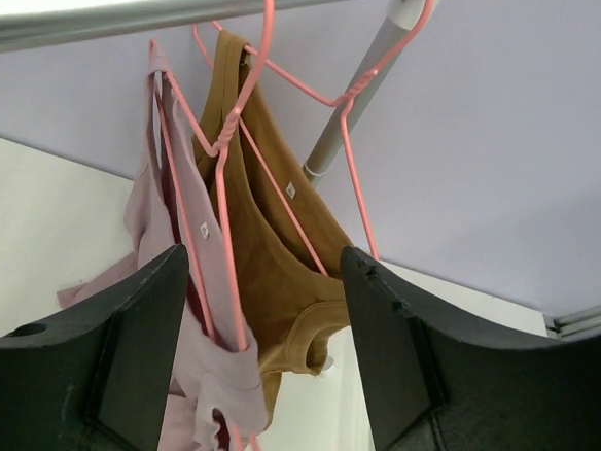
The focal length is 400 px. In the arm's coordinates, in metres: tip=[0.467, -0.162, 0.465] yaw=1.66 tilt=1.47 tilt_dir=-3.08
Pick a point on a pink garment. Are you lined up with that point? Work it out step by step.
Pink garment: pixel (215, 381)
Going straight down, the gripper lands at: (154, 412)
Offset right in the picture ≈ 0.014 m
Offset up in the picture ≈ -0.016 m (measured parallel to the ground, though from here the point appears above the landing spot)
Picture right, in the arm's axes = (cos(yaw), sin(yaw)) = (cos(1.66), sin(1.66)) = (-0.089, 0.996)
Picture up, in the arm's axes = (-sin(yaw), cos(yaw)) = (-0.996, -0.089)
Move = offset right × picture right + offset up × picture up = 0.014 × (-0.089, 0.996) + (-0.016) × (-0.996, -0.089) = (0.015, 0.015) m
Target = tip + move = (0.467, -0.162) + (0.015, 0.015) = (0.482, -0.147) m
Length of the move = √(0.015² + 0.015²) = 0.021 m
Lined up (within 0.02 m)? 0.021 ≥ 0.02, so no
